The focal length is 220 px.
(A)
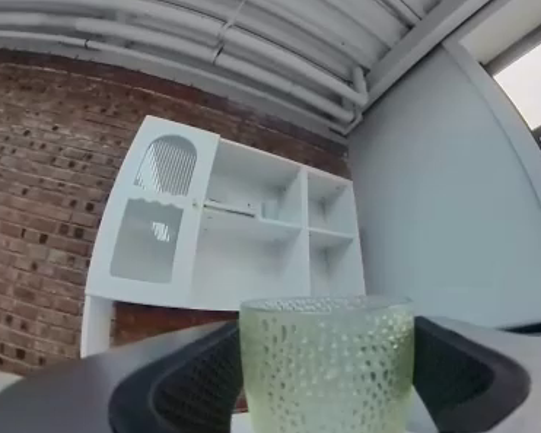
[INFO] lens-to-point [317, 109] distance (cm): 148.1
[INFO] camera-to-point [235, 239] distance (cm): 102.1
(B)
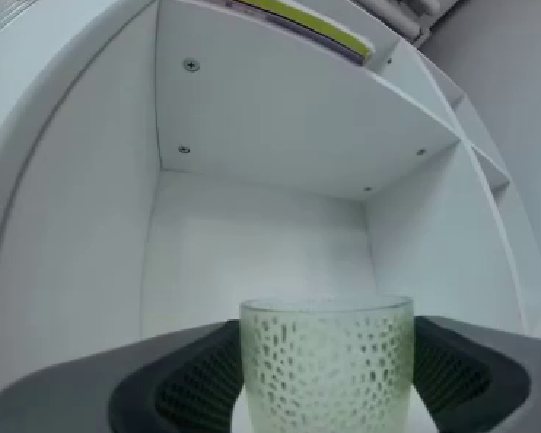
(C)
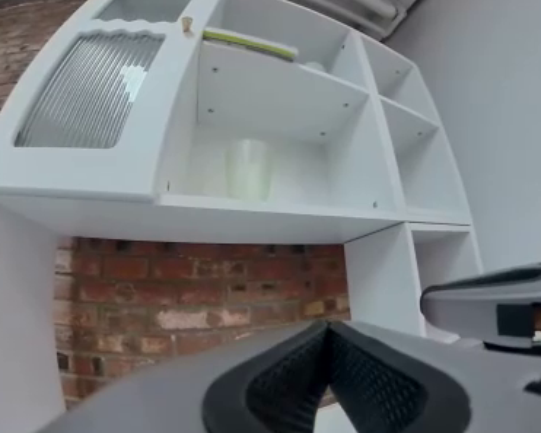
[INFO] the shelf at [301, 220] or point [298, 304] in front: shelf at [301, 220]
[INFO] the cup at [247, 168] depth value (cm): 33.8
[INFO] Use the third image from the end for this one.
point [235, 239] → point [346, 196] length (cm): 60.2
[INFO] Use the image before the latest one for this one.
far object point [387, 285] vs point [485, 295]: point [387, 285]
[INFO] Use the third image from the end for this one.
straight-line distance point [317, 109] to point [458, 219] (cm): 119.3
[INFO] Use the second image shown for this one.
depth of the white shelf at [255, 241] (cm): 34.0
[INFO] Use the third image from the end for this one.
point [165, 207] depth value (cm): 71.5
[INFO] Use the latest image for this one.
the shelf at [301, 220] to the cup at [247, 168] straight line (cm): 11.7
